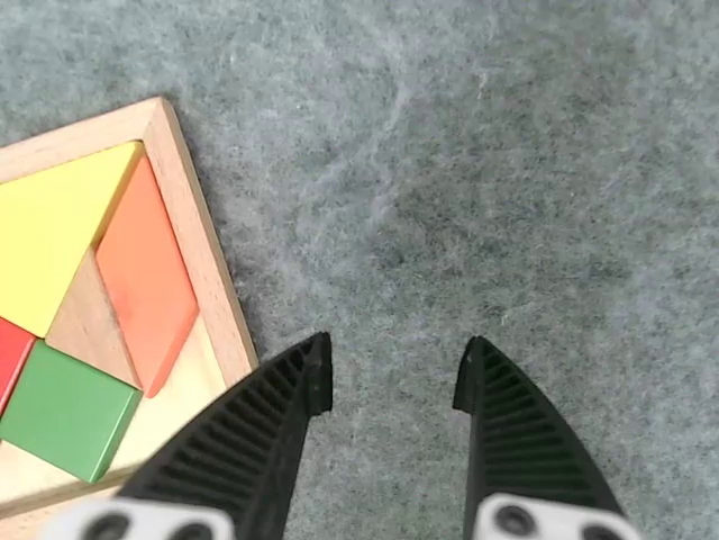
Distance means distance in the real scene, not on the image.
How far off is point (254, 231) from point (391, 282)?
0.161 feet

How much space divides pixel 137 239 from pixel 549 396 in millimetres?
146

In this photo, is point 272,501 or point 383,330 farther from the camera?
point 383,330

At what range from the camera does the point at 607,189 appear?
6.53 inches

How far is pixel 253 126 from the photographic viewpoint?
0.168m

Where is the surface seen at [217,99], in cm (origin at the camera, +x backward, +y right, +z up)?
(-16.8, -4.5, 5.4)

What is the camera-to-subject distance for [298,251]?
0.559 feet

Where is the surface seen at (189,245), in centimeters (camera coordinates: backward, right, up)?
(-16.4, -5.3, 0.6)

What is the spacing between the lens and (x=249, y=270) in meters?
0.172

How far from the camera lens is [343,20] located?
16.3 centimetres

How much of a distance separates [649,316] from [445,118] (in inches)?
3.68

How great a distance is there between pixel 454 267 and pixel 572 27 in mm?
84

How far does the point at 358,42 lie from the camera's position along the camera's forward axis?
0.537 ft

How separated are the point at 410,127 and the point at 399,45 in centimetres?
2.6

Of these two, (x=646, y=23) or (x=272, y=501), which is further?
(x=646, y=23)

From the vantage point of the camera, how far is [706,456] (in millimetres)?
172

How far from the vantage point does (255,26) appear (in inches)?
6.50

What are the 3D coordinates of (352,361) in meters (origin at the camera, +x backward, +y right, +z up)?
(-0.173, -0.001, -0.033)

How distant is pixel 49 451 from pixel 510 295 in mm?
165

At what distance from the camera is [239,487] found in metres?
0.081

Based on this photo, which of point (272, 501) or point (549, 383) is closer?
point (272, 501)
